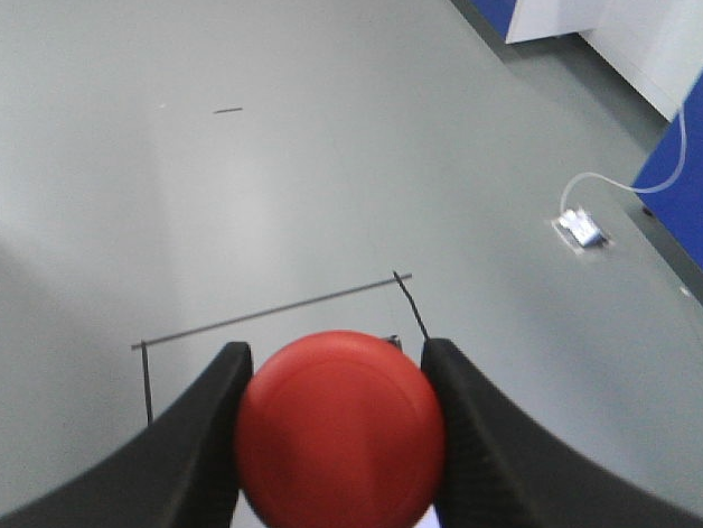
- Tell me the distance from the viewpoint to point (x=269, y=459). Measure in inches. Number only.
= 3.0
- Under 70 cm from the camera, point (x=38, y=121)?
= no
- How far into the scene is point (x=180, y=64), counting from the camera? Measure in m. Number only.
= 1.824
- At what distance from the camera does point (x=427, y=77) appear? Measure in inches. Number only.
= 72.0
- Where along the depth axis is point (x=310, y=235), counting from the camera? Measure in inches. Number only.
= 55.8
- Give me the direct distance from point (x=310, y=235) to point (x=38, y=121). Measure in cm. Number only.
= 93.2
